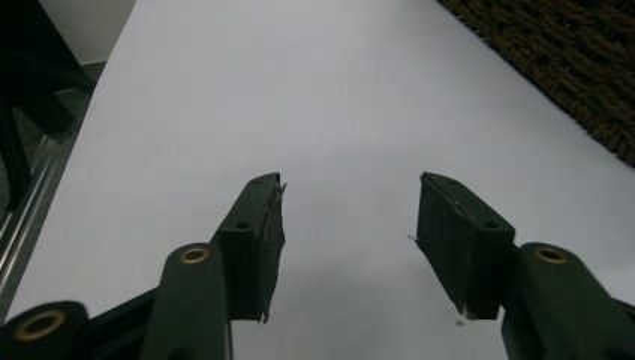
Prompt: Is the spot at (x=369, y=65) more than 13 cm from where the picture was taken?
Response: Yes

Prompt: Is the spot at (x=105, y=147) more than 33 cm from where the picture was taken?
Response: No

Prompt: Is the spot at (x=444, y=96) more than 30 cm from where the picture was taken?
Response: No

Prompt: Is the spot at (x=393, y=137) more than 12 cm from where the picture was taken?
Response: Yes

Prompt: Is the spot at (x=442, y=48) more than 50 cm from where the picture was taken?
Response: No

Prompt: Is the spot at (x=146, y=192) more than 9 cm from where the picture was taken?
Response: Yes

